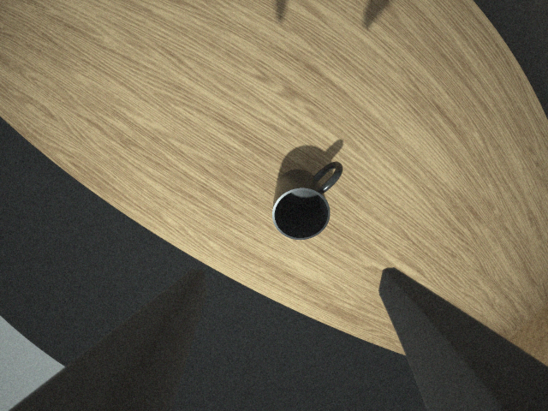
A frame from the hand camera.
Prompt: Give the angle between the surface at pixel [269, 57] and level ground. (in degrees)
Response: 0

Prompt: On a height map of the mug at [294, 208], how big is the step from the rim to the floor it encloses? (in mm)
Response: 77

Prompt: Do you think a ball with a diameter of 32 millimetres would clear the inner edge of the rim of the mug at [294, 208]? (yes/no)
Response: Yes

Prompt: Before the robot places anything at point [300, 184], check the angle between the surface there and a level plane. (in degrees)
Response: 90

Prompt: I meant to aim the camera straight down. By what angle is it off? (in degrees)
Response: 25

